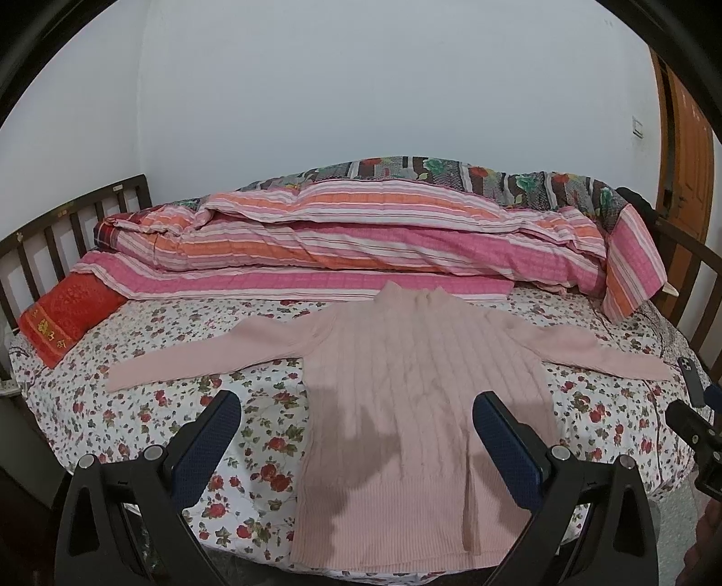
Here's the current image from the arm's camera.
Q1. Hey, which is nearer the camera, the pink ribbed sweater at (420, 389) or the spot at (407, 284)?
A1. The pink ribbed sweater at (420, 389).

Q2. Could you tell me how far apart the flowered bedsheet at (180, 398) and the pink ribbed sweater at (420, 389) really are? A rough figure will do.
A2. 35 centimetres.

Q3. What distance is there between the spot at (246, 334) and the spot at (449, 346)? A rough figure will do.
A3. 35 centimetres.

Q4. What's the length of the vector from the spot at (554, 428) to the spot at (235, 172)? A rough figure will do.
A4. 110 centimetres.

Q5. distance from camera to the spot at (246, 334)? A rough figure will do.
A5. 45 centimetres.

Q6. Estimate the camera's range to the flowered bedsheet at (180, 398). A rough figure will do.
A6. 33 centimetres.

